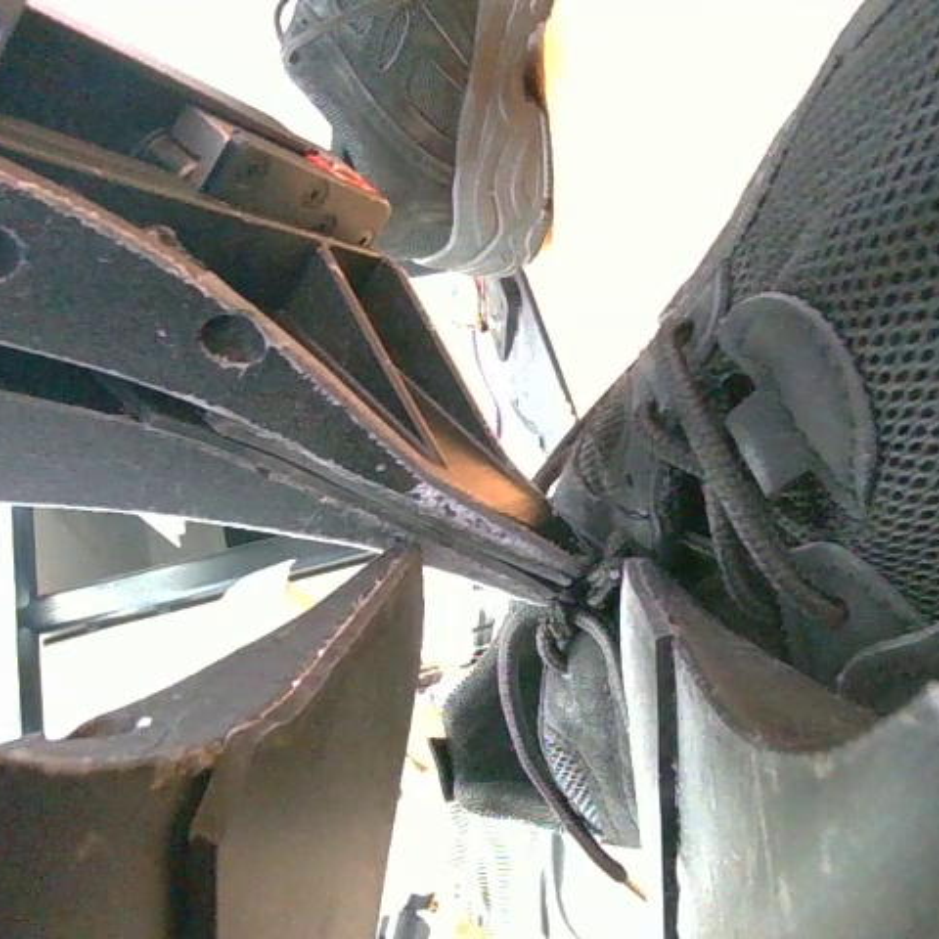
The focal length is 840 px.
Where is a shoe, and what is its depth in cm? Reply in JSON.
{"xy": [413, 69], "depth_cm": 34.2}
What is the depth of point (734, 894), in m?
0.06
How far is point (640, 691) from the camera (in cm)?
10.9
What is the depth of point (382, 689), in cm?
11.1
